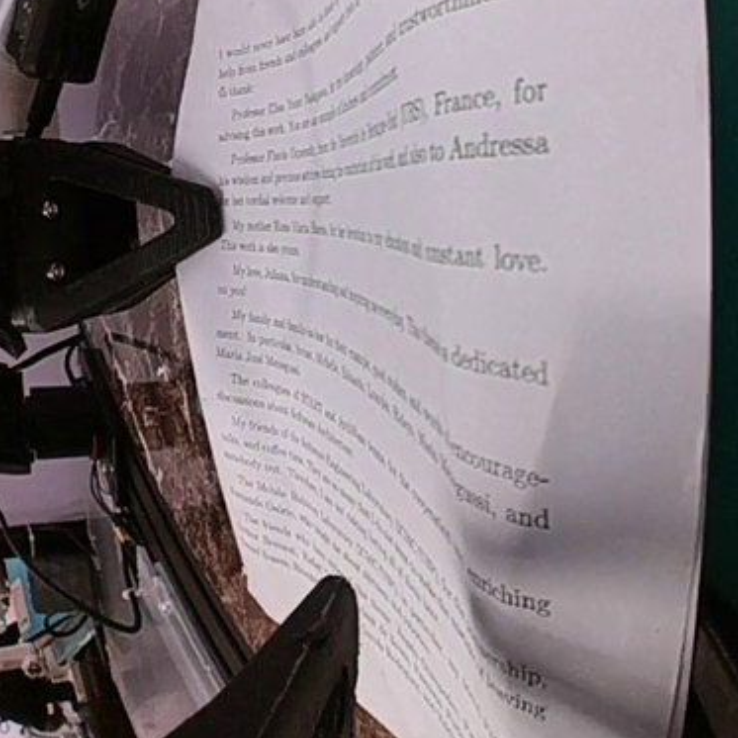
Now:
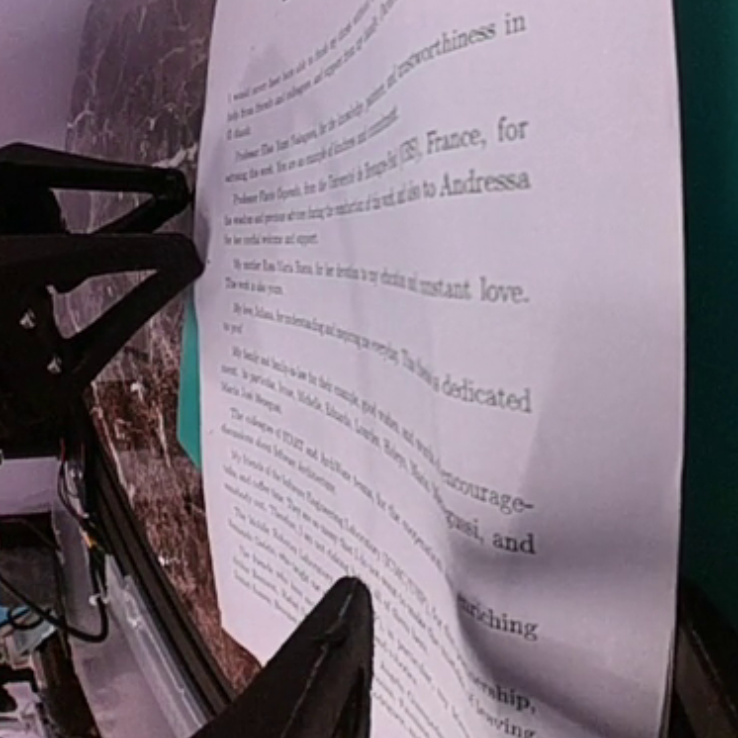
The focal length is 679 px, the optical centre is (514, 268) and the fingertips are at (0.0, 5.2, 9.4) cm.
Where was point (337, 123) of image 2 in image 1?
[343, 82]
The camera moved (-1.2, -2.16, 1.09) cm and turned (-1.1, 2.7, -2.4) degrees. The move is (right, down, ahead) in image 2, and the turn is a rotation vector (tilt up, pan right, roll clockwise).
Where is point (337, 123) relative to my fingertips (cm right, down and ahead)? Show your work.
In image 1: (343, 82)
Lens distortion: too large to triangulate
Depth ≈ 15.1 cm
Right of the camera ≈ -4.1 cm
Down from the camera ≈ -3.4 cm
Offset = (right, down, depth) - fingertips = (-4.1, -3.4, 15.1) - (0.0, 5.2, 9.4) = (-4.1, -8.6, 5.7) cm
Between the fingers? no
